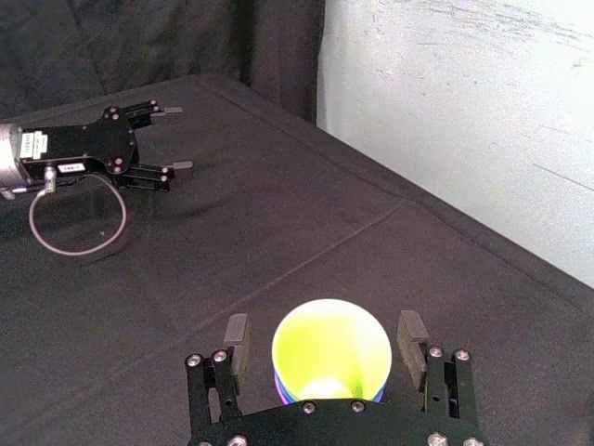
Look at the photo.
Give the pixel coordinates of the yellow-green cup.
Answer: (329, 346)
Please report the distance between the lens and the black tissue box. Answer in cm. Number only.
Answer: not visible
